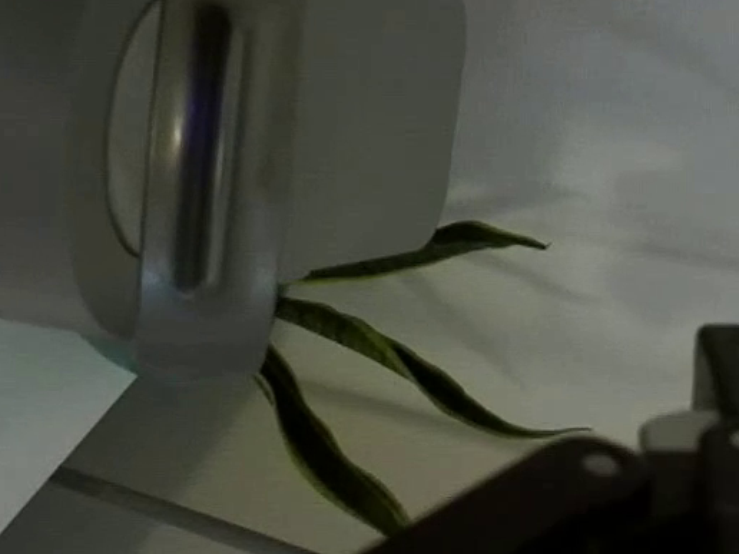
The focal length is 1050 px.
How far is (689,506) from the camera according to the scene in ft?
0.386

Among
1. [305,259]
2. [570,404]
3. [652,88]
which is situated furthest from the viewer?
[570,404]

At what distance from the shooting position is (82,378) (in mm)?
729

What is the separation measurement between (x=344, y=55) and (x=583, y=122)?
491 mm

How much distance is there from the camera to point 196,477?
1.228m

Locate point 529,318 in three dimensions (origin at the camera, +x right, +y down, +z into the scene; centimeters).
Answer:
(16.0, 4.2, 104.3)

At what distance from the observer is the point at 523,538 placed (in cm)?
10.5

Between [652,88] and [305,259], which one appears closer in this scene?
[305,259]

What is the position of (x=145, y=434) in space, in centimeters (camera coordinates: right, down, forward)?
(-25.0, 18.1, 127.3)

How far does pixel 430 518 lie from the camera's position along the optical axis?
11.1 cm

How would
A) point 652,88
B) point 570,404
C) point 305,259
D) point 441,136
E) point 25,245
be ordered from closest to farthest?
1. point 25,245
2. point 305,259
3. point 441,136
4. point 652,88
5. point 570,404

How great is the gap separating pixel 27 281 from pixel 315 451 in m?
0.357

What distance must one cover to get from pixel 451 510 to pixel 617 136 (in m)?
0.746

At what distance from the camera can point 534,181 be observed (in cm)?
90.1

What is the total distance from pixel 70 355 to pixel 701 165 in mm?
474

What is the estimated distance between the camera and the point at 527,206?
92.8 cm

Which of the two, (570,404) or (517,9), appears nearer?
(517,9)

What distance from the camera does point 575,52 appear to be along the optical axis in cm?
78.5

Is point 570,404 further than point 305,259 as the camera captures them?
Yes

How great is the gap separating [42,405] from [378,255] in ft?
1.161

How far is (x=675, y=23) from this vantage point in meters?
0.724

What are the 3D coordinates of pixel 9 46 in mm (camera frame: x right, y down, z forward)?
(-77, -50, 248)

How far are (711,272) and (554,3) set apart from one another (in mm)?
276
